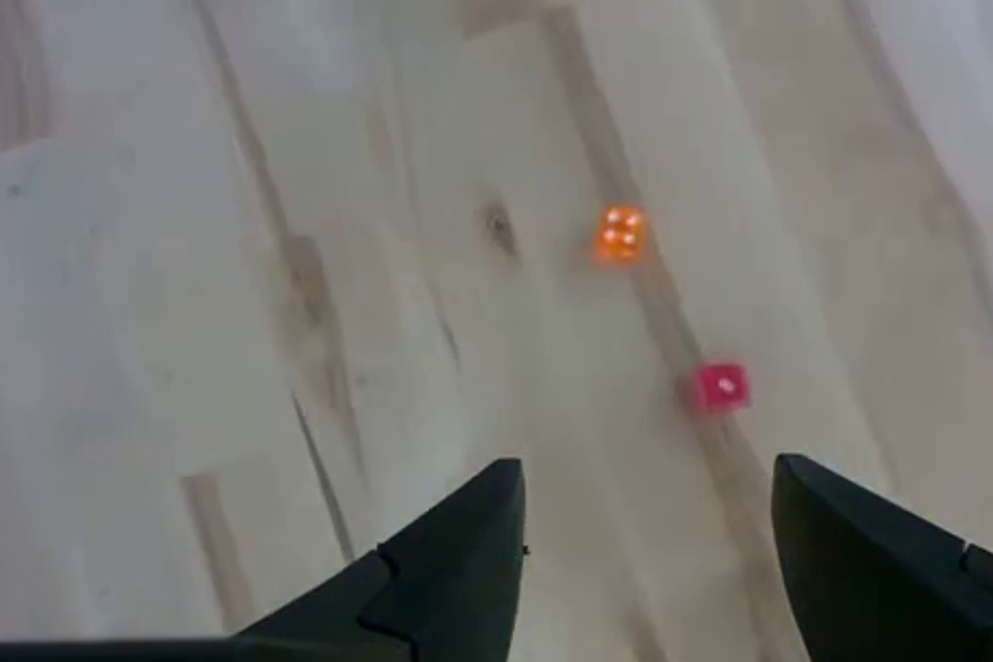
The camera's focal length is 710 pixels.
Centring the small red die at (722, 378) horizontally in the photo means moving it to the left.
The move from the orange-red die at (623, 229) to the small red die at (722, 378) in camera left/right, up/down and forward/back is 1.2 in to the right, 1.9 in down and 0.2 in back.
